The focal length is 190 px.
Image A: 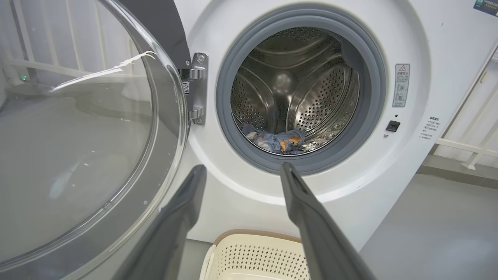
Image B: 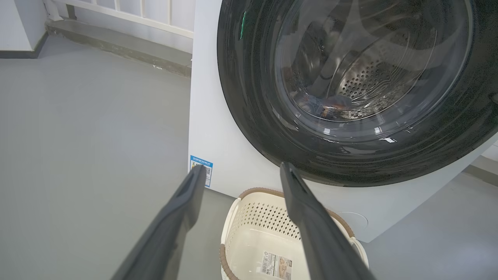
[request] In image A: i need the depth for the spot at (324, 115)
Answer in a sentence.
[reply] I'd estimate 591 mm.
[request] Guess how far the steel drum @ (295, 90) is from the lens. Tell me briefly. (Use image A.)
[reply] Around 579 mm.
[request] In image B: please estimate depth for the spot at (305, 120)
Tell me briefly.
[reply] About 373 mm from the camera.
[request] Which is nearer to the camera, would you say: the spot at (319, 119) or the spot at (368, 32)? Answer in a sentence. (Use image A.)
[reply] The spot at (368, 32) is nearer the lens.
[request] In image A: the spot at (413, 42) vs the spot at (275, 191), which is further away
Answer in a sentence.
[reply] The spot at (275, 191) is further.
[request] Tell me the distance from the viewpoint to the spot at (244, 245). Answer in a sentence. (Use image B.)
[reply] Its depth is about 451 mm.
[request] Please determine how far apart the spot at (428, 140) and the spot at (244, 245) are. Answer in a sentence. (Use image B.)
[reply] I get 425 mm.
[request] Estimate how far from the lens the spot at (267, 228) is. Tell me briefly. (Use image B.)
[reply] Estimated at 478 mm.
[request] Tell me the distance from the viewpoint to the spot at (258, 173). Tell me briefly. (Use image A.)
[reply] Close to 420 mm.
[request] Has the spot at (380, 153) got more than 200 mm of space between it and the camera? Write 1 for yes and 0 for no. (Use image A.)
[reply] 1
